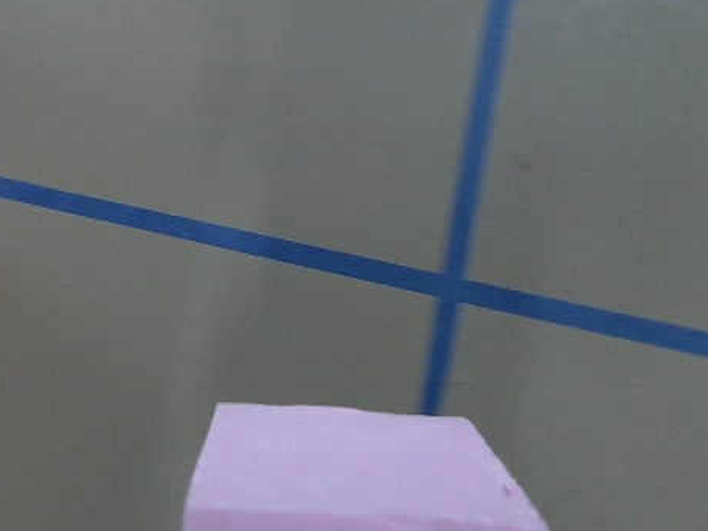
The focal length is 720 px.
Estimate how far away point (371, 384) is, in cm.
32.1
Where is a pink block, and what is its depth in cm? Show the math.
Pixel: (308, 496)
Edge pixels: (188, 496), (525, 496)
Apparent span = 525 - 188 = 337 px
Real span ≈ 5.4 cm
Depth = focal length · real span / apparent span = 720 · 5.4 / 337 = 11.5 cm
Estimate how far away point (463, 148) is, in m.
0.31
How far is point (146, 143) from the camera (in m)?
0.35
